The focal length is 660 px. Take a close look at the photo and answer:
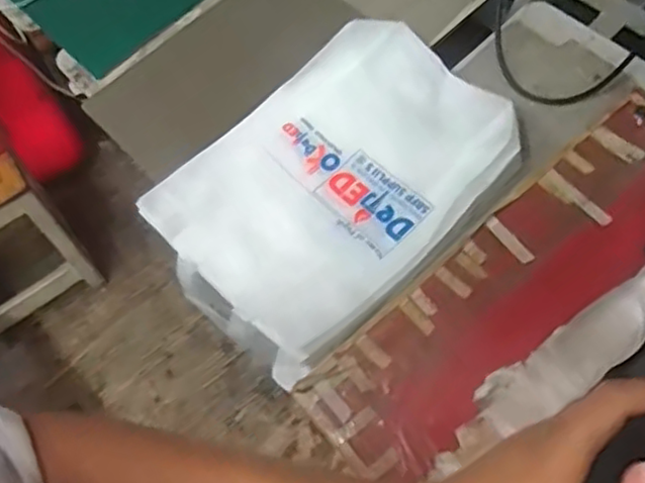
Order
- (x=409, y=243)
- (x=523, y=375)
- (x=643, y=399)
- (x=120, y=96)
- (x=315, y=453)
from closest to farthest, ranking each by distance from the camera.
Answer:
(x=643, y=399)
(x=523, y=375)
(x=315, y=453)
(x=409, y=243)
(x=120, y=96)

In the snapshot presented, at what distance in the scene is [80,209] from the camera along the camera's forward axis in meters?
1.866

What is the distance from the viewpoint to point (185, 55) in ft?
3.208

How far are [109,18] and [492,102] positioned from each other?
23.99 inches

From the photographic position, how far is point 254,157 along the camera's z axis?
2.747 feet

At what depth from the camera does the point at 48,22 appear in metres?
1.039

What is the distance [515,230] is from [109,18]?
2.443ft

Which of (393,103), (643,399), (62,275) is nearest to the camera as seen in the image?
(643,399)

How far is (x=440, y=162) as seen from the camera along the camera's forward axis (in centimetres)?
81.5

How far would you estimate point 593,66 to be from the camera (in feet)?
2.870

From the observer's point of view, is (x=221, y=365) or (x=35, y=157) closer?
(x=221, y=365)

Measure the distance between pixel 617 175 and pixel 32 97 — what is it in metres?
1.307

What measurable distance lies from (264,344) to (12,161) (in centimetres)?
64.9

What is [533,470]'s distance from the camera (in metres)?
0.306

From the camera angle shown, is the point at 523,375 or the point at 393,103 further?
the point at 393,103

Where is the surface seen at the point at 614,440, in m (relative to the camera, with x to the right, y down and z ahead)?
(0.130, 0.088, 0.295)

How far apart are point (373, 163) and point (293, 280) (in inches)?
7.33

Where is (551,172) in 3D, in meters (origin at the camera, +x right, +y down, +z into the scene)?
(0.220, -0.067, 0.639)

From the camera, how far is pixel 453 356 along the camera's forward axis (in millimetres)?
569

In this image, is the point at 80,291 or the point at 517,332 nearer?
the point at 517,332

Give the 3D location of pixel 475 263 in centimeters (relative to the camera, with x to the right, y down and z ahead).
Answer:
(14.0, 2.0, 60.9)

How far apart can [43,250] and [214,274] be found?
1063 millimetres

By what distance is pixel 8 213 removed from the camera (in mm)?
1310
